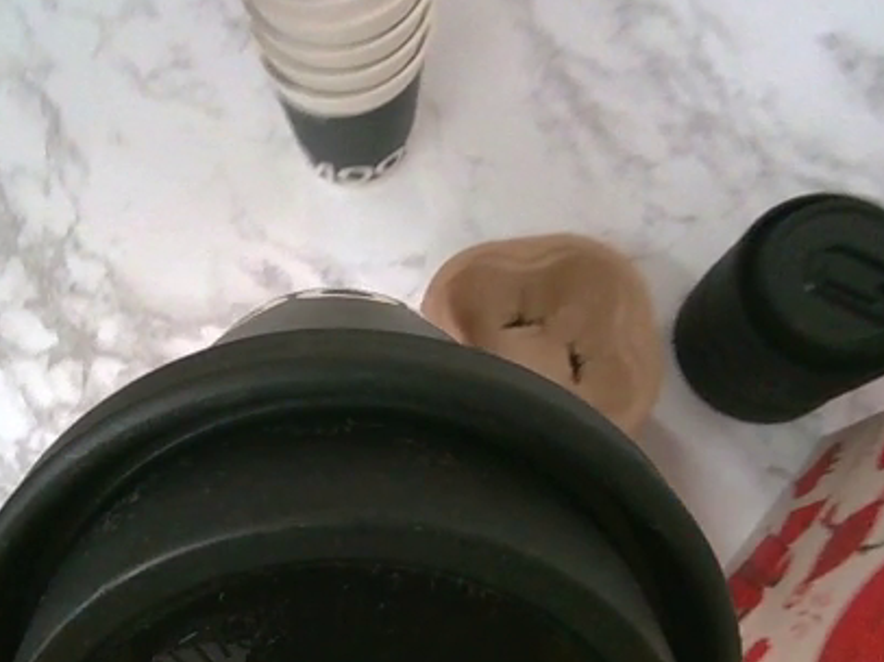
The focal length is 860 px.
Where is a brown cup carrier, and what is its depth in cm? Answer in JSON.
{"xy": [558, 303], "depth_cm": 43.2}
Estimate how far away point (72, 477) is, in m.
0.083
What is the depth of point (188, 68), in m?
0.528
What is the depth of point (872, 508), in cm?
31.7
